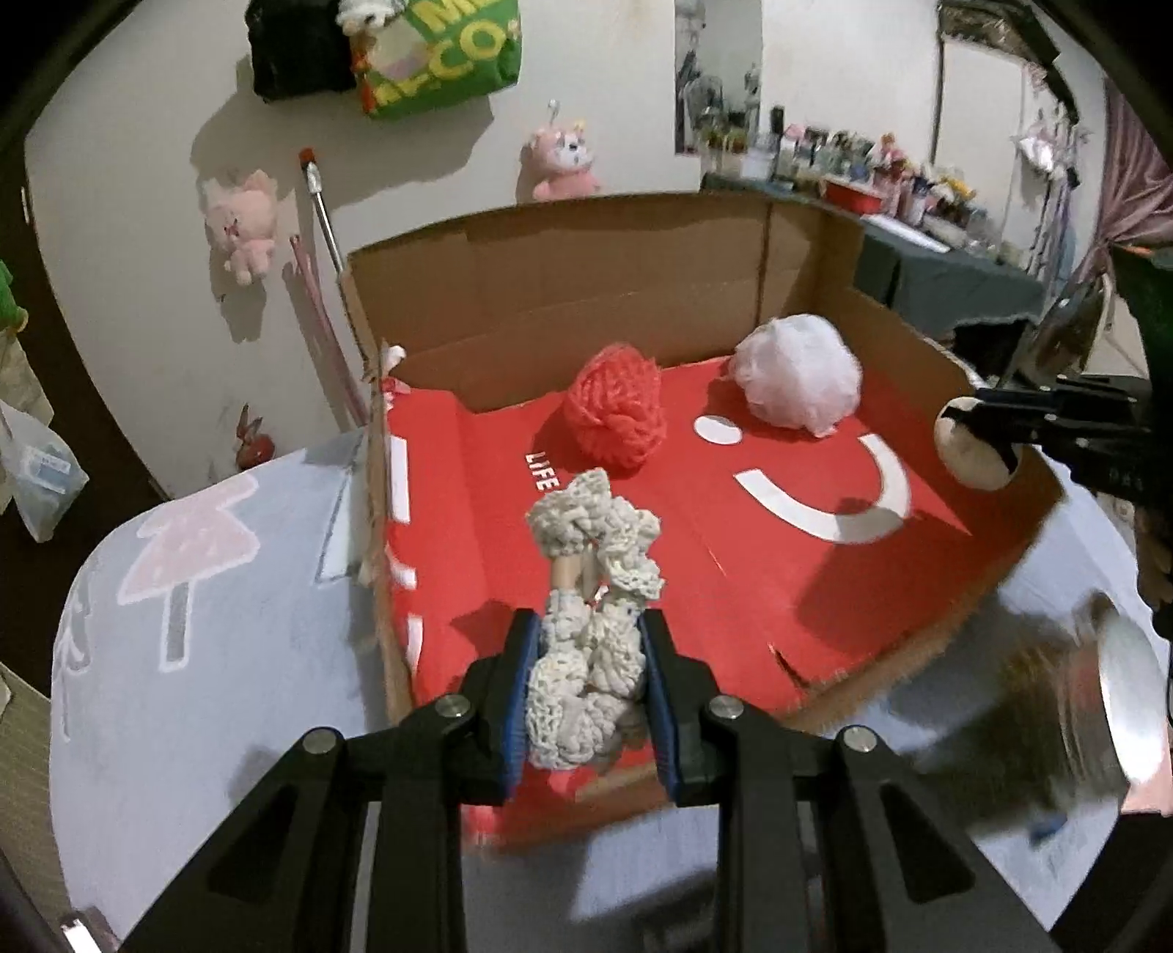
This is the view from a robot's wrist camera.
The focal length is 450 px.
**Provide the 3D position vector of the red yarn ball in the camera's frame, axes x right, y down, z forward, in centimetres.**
1.5, -5.1, 23.9

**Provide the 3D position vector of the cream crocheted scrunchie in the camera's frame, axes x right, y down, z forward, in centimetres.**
0.0, 2.1, 12.0

